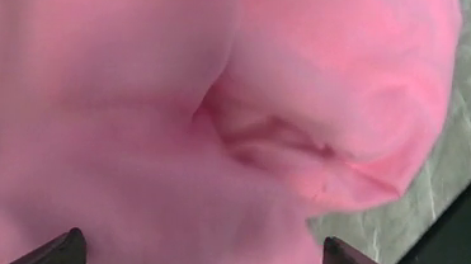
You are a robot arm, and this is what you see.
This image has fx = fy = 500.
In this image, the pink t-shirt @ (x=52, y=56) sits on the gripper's left.
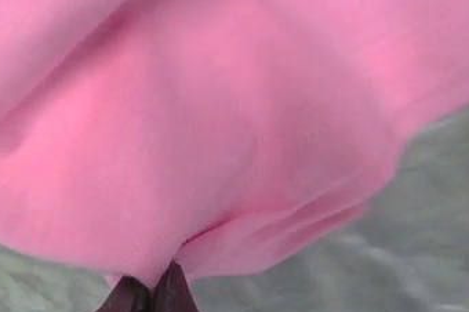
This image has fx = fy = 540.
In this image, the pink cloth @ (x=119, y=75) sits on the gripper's left.
